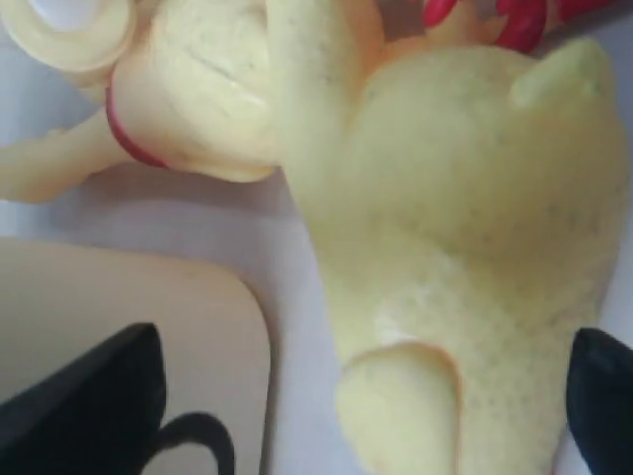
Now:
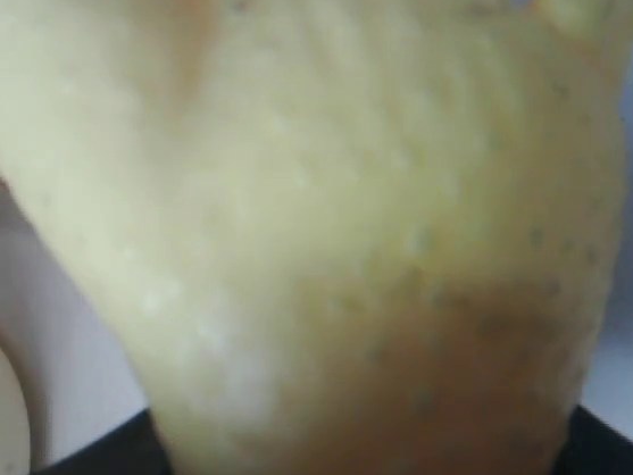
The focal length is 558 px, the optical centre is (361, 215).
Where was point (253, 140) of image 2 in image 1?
[476, 138]
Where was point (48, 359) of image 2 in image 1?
[293, 304]
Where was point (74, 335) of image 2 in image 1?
[312, 288]
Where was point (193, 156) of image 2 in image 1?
[447, 146]
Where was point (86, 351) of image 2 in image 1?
[320, 300]
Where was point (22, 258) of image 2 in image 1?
[279, 235]
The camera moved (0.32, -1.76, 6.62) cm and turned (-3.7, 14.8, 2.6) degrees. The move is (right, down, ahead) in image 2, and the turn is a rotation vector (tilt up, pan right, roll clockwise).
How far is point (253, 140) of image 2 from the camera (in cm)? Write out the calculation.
Match in image 1: (476, 138)
Lens distortion: small
Corrected for the turn = (476, 138) rotated by (3.7, -14.8, -2.6) degrees = (326, 101)
Disparity in x = 326 - 253 = 73 px
Pixels from centre = 326 - 361 = -35 px
Depth = (focal length · move right - pixels from centre · move ahead) / disparity = (558 · 0.32 - (-35) · 6.62) / 73 = (178.56 - (-231.7)) / 73 = 410.26 / 73 = 5.6 cm
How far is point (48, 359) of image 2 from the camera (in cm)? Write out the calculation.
Match in image 1: (293, 304)
Lens distortion: small
Corrected for the turn = (293, 304) rotated by (3.7, -14.8, -2.6) degrees = (143, 278)
Disparity in x = 143 - 48 = 95 px
Pixels from centre = 143 - 361 = -218 px
Depth = (focal length · move right - pixels from centre · move ahead) / disparity = (558 · 0.32 - (-218) · 6.62) / 95 = (178.56 - (-1443.16)) / 95 = 1621.72 / 95 = 17.1 cm
